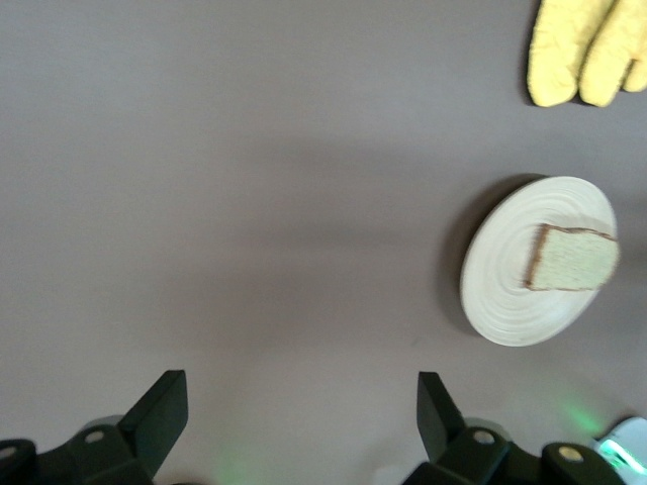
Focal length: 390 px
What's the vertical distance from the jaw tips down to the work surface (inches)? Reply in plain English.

The tool tip's height over the work surface is 14.8 inches.

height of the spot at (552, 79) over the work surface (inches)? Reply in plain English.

Relative to the work surface, the height of the spot at (552, 79) is 0.7 inches.

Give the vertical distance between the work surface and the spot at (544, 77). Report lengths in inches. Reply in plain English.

The spot at (544, 77) is 0.6 inches above the work surface.

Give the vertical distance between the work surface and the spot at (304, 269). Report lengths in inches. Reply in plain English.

The spot at (304, 269) is 0.0 inches above the work surface.

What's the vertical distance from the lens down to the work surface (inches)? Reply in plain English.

The lens's height over the work surface is 19.9 inches.

